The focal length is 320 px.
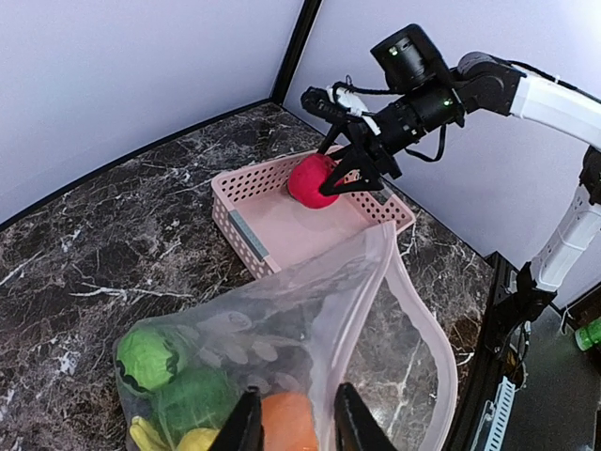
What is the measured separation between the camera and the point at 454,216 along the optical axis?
74.9 cm

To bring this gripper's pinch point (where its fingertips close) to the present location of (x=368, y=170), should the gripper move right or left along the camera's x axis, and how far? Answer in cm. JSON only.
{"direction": "right", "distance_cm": 8.8}

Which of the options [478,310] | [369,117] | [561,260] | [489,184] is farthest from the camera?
[489,184]

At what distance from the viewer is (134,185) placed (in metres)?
0.49

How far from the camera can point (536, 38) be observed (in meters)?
0.44

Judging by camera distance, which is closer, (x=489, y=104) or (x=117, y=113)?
(x=489, y=104)

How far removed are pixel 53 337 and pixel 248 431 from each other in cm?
38.0

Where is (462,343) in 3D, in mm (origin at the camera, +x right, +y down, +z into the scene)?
(305, 208, 498)

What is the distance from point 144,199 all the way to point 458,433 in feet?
2.05

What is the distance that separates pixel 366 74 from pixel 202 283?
602 millimetres

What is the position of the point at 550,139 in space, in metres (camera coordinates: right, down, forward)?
(0.555, -0.188, 0.520)

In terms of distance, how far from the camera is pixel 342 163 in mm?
377

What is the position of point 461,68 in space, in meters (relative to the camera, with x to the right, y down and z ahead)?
(0.199, -0.187, 0.312)

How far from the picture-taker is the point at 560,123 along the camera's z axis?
283 millimetres

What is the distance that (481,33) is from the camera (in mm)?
504

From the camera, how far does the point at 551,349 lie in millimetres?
555

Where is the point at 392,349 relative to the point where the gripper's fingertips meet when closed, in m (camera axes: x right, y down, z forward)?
(0.149, 0.131, 0.353)

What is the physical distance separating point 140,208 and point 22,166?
21.1cm

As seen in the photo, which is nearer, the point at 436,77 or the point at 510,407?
the point at 436,77

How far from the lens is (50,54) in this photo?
304 millimetres

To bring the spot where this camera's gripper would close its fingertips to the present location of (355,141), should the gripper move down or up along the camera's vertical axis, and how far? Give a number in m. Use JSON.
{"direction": "up", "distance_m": 0.155}

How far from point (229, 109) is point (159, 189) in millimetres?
332

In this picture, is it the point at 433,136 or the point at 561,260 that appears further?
the point at 433,136

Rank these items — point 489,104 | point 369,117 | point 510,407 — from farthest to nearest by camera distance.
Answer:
point 510,407
point 369,117
point 489,104

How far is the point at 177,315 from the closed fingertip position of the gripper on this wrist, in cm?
33.6

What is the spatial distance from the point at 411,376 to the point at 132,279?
425 millimetres

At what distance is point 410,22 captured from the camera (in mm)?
578
